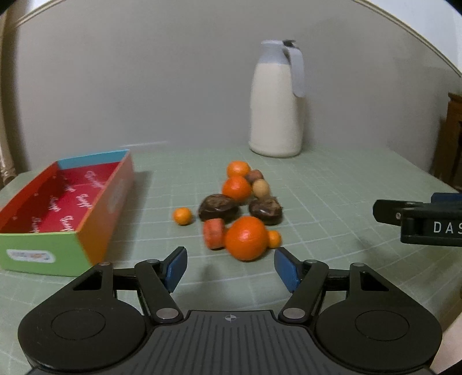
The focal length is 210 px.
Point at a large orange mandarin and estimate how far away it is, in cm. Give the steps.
Pixel: (246, 238)
Endpoints: (231, 255), (262, 223)
Apparent span = sqrt((262 - 231)^2 + (255 - 223)^2) = 45 px
Real span: about 4.1 cm
Depth = focal length * real span / apparent span = 210 * 4.1 / 45 = 19.1 cm
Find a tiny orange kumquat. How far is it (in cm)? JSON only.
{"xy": [273, 238], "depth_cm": 21.1}
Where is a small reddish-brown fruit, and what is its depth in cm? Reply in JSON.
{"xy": [254, 174], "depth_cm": 31.6}
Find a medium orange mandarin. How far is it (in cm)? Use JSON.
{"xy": [236, 188], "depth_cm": 27.4}
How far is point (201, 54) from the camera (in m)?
0.438
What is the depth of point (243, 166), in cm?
33.6
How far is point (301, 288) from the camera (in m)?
0.076
